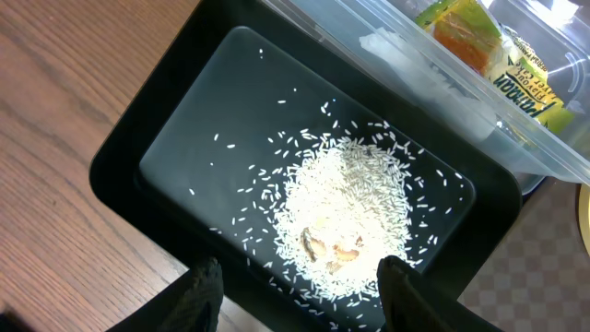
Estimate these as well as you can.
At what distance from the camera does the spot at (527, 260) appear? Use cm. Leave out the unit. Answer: 23.9
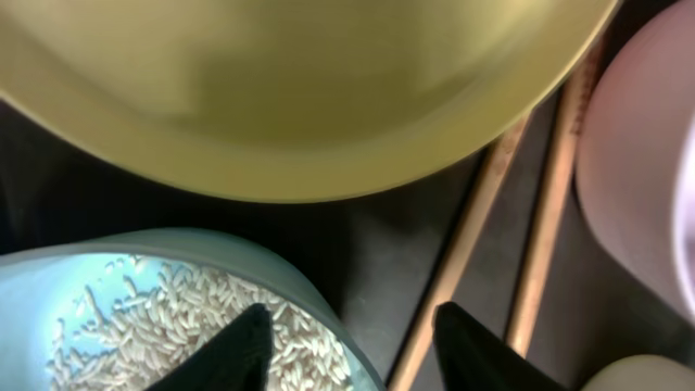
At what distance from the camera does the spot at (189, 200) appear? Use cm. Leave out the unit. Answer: 10.9
